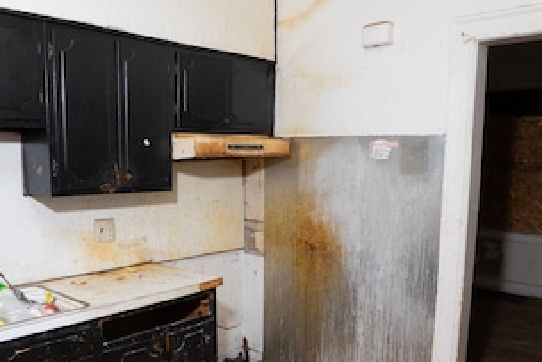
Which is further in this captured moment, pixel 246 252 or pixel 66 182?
pixel 246 252

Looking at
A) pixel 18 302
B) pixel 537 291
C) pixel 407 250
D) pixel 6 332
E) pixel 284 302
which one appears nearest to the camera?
pixel 6 332

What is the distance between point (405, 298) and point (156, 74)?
185 cm

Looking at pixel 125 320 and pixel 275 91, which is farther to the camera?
pixel 275 91

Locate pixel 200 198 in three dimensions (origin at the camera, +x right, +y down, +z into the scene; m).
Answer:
(-0.48, 0.13, 3.19)

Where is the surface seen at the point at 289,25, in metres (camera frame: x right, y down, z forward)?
(0.11, -0.99, 3.27)

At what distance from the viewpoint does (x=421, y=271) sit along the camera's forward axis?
2.71 metres

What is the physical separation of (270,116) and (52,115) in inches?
59.5

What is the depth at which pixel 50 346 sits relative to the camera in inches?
72.5

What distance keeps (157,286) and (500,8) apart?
2120 millimetres

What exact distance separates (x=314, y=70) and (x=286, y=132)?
0.43 m

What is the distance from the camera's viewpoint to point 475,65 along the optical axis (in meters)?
2.54

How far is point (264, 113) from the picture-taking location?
3.27m

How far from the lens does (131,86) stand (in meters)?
2.47

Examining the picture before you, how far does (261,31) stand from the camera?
10.6 ft

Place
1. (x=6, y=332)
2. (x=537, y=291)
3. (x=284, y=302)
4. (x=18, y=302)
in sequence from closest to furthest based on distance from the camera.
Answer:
(x=6, y=332) → (x=18, y=302) → (x=284, y=302) → (x=537, y=291)

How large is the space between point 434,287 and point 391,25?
1.44 meters

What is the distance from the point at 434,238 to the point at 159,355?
1.56 metres

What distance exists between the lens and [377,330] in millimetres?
2869

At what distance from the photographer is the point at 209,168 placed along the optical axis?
127 inches

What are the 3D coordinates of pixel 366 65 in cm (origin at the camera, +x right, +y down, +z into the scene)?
(53, -65, 291)

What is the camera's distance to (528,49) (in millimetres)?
4739
